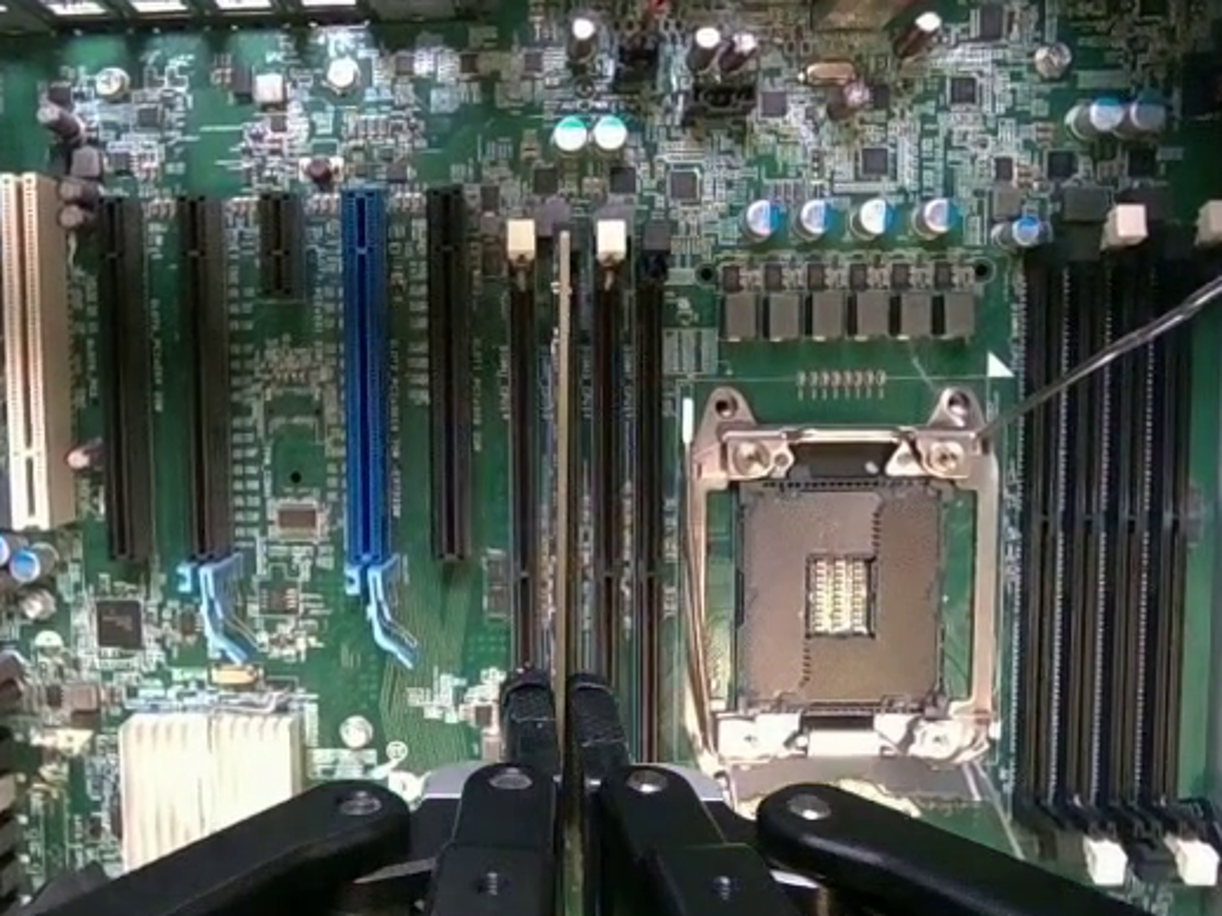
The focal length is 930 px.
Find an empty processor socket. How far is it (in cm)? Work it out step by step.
Pixel: (832, 578)
Edges: (841, 429), (841, 759)
Apparent size = 759 - 429 = 330 px
True size ≈ 8.1 cm
Depth = focal length × true size / apparent size = 930 × 8.1 / 330 = 22.8 cm
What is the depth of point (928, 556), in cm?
22.6
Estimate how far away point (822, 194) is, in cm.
22.4
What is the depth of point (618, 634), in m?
0.230
